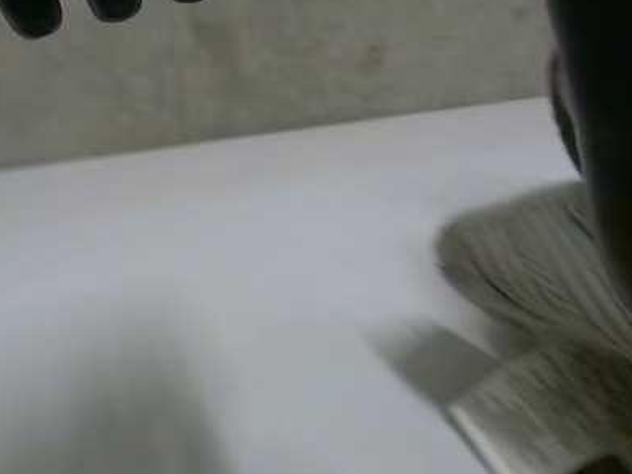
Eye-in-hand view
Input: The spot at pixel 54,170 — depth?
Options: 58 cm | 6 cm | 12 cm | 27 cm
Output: 58 cm
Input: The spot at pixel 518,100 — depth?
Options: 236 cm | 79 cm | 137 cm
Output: 79 cm
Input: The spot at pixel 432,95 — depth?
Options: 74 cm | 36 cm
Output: 74 cm
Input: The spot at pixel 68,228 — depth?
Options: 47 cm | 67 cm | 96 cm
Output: 47 cm
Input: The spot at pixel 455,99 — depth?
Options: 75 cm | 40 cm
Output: 75 cm
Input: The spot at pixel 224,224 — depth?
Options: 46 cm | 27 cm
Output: 46 cm
